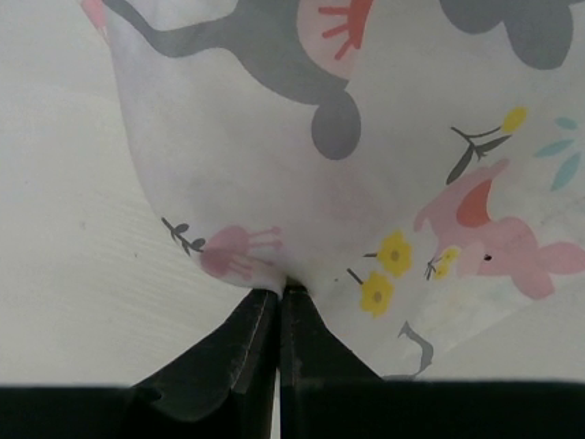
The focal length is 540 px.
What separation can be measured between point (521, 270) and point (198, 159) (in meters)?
0.120

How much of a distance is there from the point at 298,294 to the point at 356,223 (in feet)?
0.174

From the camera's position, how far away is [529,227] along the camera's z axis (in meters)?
0.182

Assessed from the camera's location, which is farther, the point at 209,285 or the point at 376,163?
the point at 209,285

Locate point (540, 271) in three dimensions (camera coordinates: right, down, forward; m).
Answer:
(0.090, 0.019, 0.191)

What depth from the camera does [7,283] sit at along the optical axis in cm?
25.1

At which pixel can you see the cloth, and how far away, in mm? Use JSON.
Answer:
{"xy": [417, 101], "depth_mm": 165}

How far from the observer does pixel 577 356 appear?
0.215 m

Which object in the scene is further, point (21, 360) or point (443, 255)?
point (21, 360)

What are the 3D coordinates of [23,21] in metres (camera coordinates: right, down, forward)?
(-0.091, -0.067, 0.183)

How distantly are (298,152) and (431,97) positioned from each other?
0.145ft

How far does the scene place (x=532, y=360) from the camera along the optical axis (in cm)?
22.1

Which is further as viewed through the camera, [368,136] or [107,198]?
[107,198]

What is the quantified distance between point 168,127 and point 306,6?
0.057m

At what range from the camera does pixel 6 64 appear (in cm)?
19.3

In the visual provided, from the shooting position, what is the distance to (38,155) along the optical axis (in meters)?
0.210

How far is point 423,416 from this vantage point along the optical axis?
0.107ft

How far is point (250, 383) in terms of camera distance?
0.265 ft
